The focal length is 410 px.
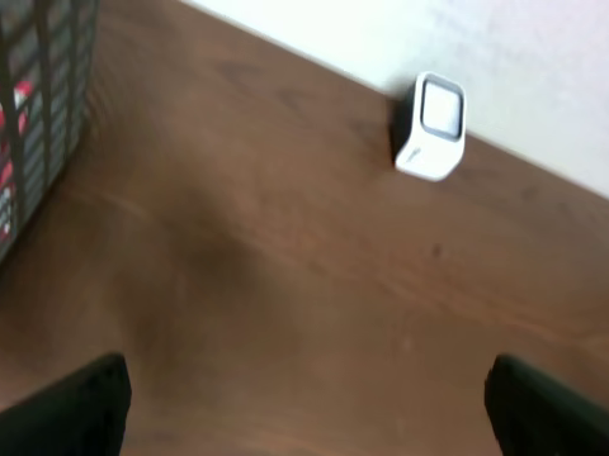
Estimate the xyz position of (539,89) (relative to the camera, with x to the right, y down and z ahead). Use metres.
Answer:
(0.365, -0.215, 0.632)

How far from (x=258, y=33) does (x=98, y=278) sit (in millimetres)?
430

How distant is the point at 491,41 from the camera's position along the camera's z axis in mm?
579

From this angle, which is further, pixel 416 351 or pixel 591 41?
pixel 591 41

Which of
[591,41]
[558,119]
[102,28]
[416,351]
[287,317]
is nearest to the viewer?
[287,317]

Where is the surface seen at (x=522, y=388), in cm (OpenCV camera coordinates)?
(4.3, 3.2, 8.0)

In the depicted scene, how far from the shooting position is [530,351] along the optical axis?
532 millimetres

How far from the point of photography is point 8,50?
178mm

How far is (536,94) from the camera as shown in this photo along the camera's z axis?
64.1 cm

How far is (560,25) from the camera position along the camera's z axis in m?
0.550

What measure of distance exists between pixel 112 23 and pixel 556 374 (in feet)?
2.367

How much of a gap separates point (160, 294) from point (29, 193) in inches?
5.38

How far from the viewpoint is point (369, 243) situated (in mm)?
508

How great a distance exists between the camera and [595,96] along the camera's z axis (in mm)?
631

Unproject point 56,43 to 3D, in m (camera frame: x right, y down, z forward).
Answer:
(-0.137, -0.102, 0.227)

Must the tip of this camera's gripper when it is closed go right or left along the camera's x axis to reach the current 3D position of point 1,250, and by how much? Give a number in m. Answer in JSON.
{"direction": "left", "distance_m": 0.215}

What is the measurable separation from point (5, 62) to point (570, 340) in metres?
0.680

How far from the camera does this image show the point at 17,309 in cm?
32.9

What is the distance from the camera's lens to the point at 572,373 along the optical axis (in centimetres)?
54.4

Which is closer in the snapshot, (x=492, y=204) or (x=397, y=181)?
(x=397, y=181)

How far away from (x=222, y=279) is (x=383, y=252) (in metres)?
0.206

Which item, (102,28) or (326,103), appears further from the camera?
(326,103)

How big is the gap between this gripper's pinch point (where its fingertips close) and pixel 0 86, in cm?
19.1

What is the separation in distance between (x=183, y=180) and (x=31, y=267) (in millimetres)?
164

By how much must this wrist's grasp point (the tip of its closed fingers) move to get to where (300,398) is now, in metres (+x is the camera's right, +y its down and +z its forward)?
(-0.004, 0.127, 0.292)

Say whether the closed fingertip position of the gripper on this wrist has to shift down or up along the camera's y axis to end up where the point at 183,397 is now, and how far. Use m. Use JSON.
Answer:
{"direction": "down", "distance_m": 0.110}

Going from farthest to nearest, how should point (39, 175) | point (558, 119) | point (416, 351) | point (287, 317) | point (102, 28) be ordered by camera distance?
point (558, 119)
point (102, 28)
point (416, 351)
point (287, 317)
point (39, 175)
